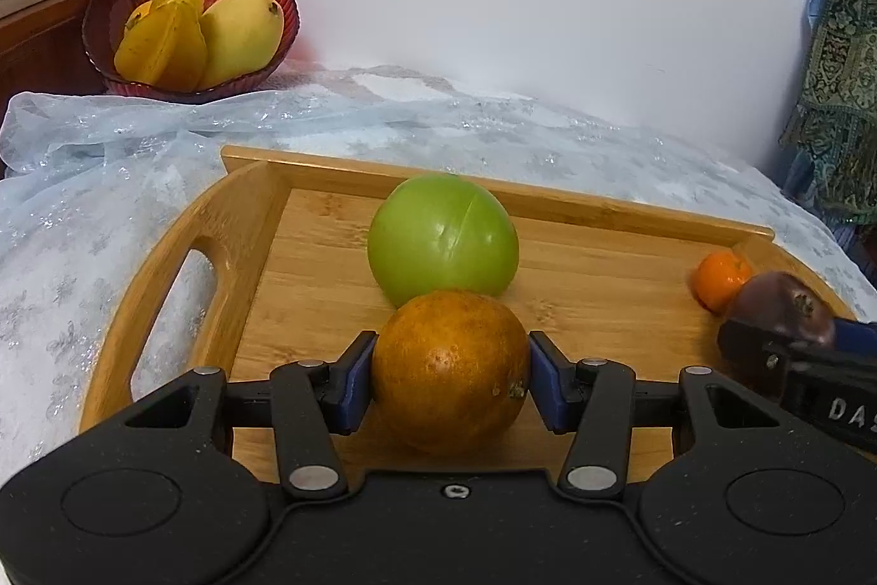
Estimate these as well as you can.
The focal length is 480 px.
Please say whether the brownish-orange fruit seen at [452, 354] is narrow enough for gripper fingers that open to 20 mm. Nope
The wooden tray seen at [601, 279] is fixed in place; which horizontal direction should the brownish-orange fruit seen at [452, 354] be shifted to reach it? Right
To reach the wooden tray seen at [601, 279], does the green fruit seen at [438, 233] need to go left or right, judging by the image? Right
